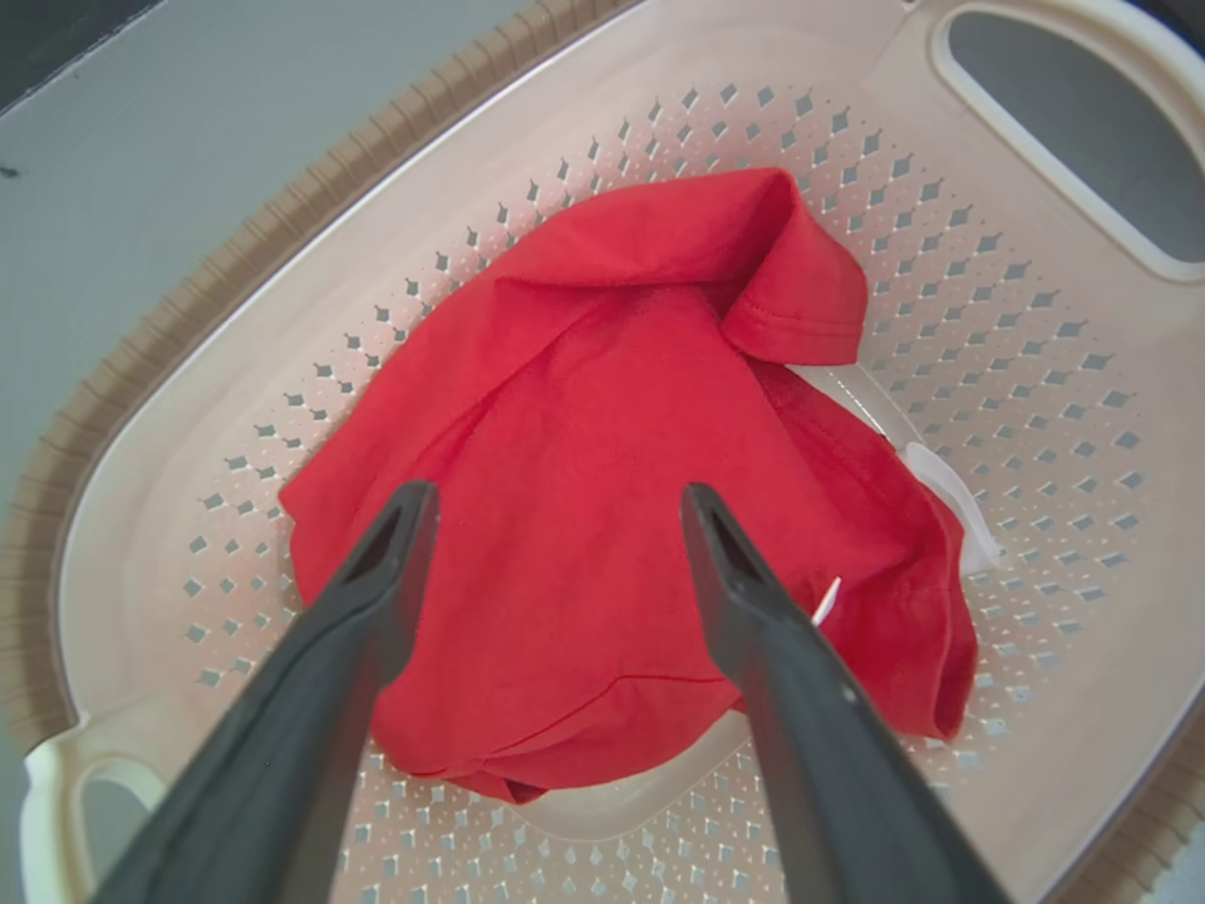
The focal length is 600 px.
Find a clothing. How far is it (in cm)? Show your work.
Location: (613, 416)
Edges: (573, 205), (659, 763)
Apparent size = sqrt((659 - 573)**2 + (763 - 205)**2) = 565 px
Real size ~ 19.0 cm
Distance = focal length * real size / apparent size = 600 * 19.0 / 565 = 20.2 cm
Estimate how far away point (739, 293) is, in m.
0.22
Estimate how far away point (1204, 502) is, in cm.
14.9
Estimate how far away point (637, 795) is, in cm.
24.0
